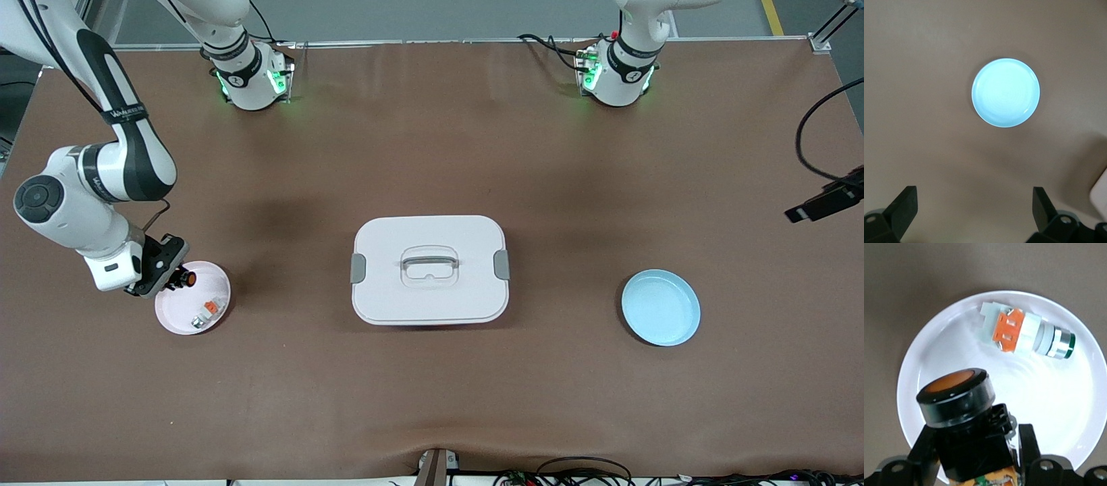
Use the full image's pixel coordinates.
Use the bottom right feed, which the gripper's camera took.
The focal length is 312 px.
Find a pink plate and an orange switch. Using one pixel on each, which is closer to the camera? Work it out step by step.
Pink plate: pixel (1081, 397), depth ≈ 28.1 cm
Orange switch: pixel (957, 401), depth ≈ 12.9 cm
Compare the depths: 12.9 < 28.1
Closer to the camera: orange switch
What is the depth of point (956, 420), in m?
0.130
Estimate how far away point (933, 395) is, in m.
0.133
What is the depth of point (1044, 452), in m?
0.285
